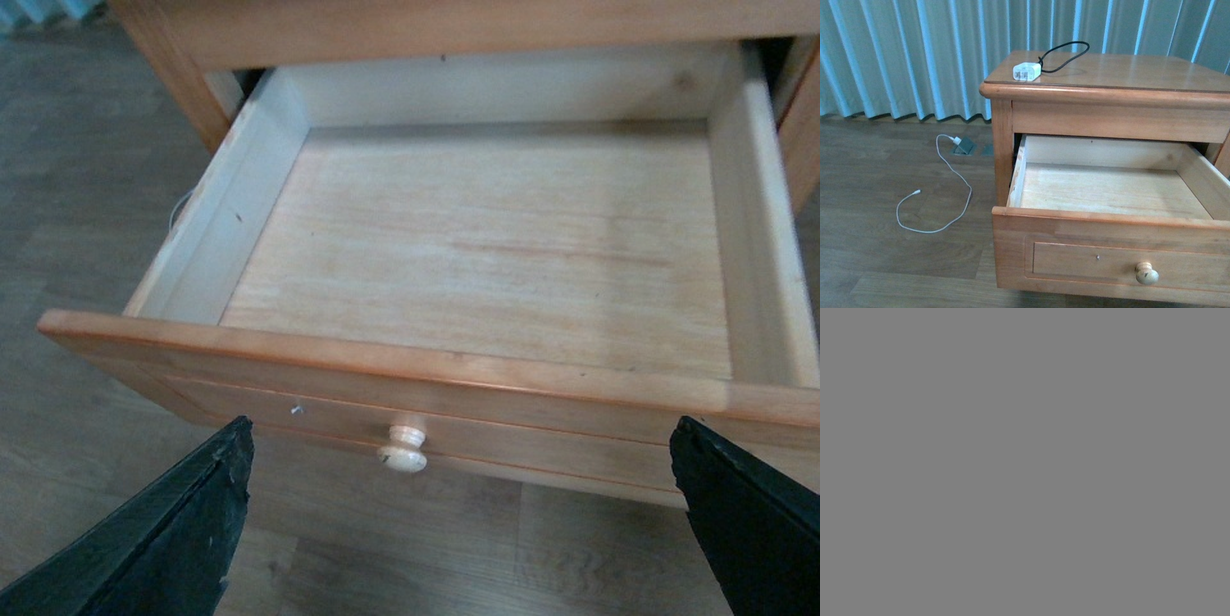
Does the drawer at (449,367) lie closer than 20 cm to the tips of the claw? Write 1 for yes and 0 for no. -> 1
